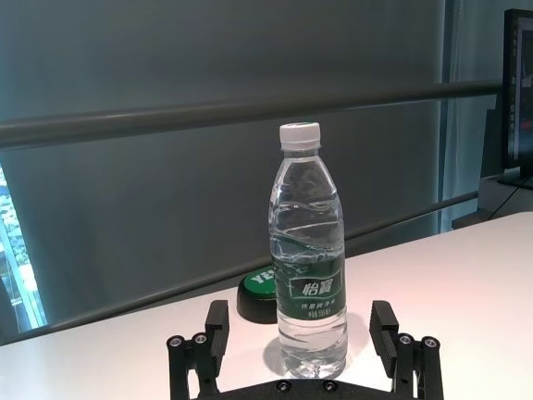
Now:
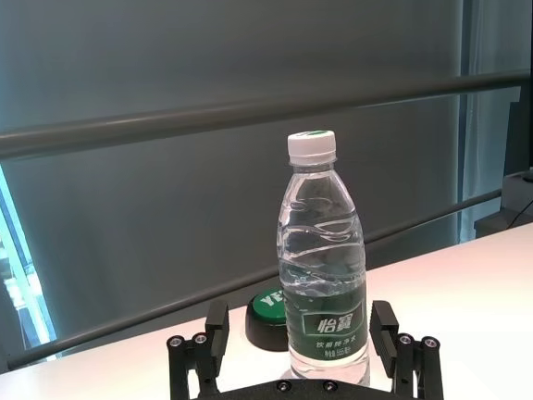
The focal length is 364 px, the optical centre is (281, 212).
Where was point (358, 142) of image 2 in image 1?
[344, 142]
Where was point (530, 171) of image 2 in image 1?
[504, 174]
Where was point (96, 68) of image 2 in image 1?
[95, 64]
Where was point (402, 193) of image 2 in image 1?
[385, 193]
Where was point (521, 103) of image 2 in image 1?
[496, 110]
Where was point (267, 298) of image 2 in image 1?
[257, 277]
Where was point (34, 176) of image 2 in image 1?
[31, 166]
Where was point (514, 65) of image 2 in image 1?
[490, 74]
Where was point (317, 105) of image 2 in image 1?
[306, 105]
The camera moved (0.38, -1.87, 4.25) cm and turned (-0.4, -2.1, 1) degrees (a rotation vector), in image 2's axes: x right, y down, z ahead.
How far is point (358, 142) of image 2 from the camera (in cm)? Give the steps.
Same point in image 1: (344, 142)
Lens distortion: small
Without the rotation = (344, 142) rotated by (0.4, 2.1, -1) degrees = (357, 138)
Disparity in y = 138 - 142 = -4 px, too small to triangulate
Depth ≈ 111.5 cm
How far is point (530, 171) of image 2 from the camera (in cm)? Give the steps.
Same point in image 1: (504, 174)
Lens distortion: small
Without the rotation = (504, 174) rotated by (0.4, 2.1, -1) degrees = (522, 166)
Disparity in x = 522 - 530 = -8 px, too small to triangulate
Depth ≈ 111.9 cm
